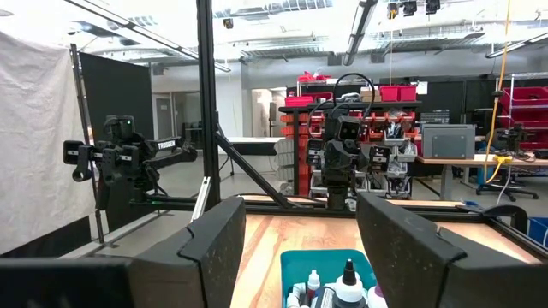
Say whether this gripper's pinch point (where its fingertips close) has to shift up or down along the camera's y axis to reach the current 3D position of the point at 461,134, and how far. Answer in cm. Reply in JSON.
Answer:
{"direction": "up", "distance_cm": 17.2}

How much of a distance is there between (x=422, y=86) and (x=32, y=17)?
4820 mm

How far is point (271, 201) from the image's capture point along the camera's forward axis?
32.38 inches

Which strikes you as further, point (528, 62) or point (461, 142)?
point (528, 62)

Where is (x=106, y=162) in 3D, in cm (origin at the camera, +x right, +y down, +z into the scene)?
(-46.5, 2.2, 75.1)

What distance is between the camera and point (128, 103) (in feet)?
8.888

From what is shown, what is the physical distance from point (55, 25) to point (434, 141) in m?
4.274

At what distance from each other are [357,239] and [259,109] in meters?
4.544

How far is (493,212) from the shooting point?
667mm

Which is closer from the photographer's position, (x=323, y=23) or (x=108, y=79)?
(x=108, y=79)

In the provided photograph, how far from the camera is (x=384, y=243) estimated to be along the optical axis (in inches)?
3.25

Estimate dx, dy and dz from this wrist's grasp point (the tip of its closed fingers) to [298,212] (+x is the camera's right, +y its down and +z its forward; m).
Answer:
(0.051, 0.140, 0.651)

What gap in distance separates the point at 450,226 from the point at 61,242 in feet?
8.005

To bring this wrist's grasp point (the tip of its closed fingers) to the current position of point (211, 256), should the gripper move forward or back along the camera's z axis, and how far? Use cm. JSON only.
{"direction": "back", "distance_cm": 4.5}

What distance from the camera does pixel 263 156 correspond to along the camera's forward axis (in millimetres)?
4252

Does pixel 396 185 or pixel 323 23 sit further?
pixel 323 23

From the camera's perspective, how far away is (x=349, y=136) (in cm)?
61.0

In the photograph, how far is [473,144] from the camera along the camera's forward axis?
207.1 centimetres

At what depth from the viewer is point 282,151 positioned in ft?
9.592

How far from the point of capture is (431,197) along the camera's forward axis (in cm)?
301.0

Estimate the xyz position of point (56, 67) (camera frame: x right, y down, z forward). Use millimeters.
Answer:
(-1806, -723, 2248)

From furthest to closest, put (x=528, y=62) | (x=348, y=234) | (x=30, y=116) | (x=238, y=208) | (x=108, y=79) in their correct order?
(x=528, y=62), (x=108, y=79), (x=30, y=116), (x=348, y=234), (x=238, y=208)

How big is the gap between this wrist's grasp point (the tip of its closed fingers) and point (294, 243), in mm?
521

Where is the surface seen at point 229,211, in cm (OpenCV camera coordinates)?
(-1.4, 1.7, 8.4)

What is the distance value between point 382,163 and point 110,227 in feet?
8.149

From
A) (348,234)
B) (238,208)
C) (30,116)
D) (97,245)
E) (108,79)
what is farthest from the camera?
(108,79)

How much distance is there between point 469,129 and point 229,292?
249.2 centimetres
